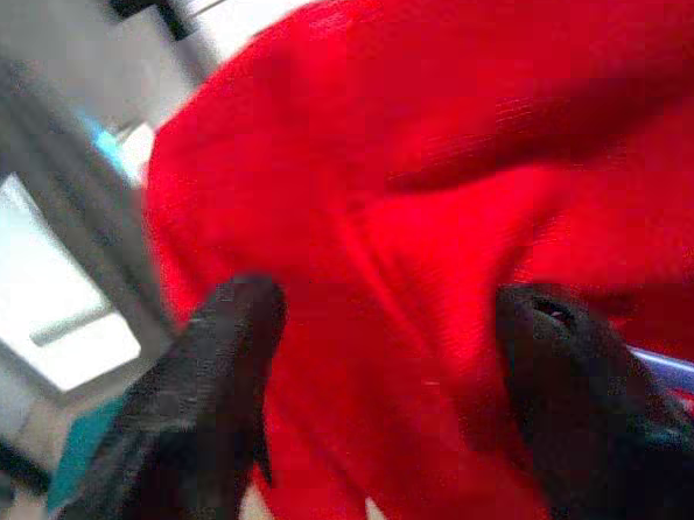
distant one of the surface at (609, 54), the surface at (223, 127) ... the surface at (223, 127)
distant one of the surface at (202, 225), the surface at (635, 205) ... the surface at (202, 225)
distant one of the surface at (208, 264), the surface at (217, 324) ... the surface at (208, 264)
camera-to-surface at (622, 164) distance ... 90 mm
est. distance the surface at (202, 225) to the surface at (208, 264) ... 11 mm
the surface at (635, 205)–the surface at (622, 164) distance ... 9 mm
